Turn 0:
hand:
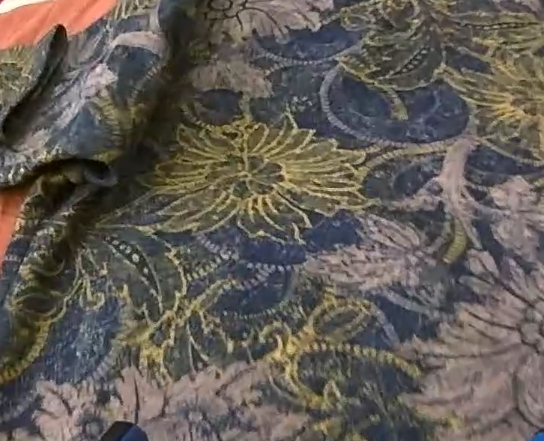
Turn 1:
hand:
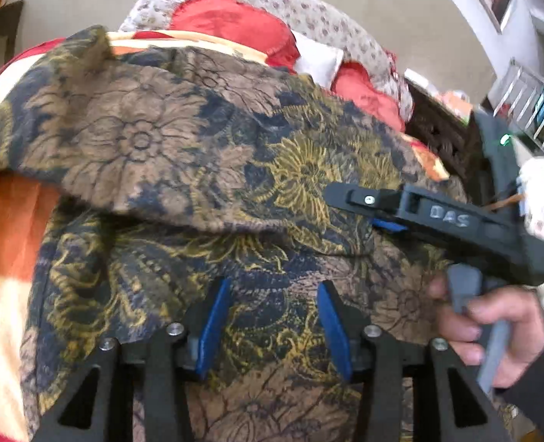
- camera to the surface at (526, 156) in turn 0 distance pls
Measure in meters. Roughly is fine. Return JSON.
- {"answer_m": 0.21}
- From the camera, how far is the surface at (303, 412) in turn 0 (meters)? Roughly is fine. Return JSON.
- {"answer_m": 0.14}
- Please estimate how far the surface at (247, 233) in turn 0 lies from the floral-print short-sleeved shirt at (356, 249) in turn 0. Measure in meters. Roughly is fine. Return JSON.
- {"answer_m": 0.05}
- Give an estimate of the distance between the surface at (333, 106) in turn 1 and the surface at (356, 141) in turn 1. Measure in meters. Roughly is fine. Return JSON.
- {"answer_m": 0.06}
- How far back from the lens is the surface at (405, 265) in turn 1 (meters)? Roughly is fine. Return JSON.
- {"answer_m": 0.19}
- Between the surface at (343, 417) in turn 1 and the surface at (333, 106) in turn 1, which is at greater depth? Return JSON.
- {"answer": "surface at (333, 106) in turn 1"}
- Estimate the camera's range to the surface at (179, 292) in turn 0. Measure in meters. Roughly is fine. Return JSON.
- {"answer_m": 0.18}
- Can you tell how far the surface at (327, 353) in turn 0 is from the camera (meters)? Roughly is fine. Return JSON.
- {"answer_m": 0.16}
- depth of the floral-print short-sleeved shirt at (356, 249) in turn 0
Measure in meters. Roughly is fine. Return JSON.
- {"answer_m": 0.18}
